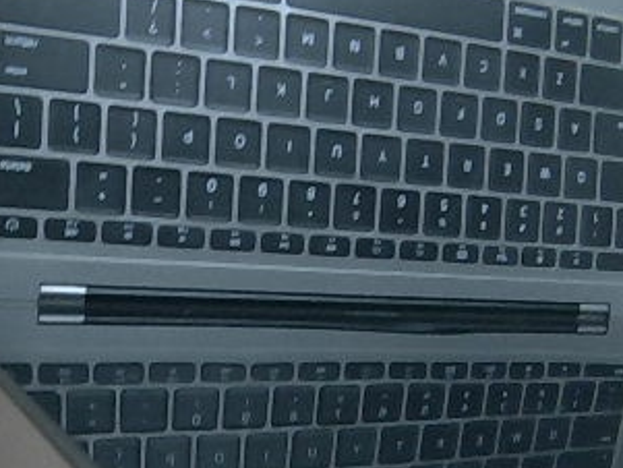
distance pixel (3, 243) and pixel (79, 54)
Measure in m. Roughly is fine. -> I'd say 0.06 meters.
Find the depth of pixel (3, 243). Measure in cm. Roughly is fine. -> I'd say 29 centimeters.
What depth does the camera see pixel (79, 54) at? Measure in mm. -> Somewhere near 301 millimeters.
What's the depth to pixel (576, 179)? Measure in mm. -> Maybe 402 millimeters.
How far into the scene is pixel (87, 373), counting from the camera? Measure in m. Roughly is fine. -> Around 0.23 meters.
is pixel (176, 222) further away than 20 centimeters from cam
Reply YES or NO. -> YES.
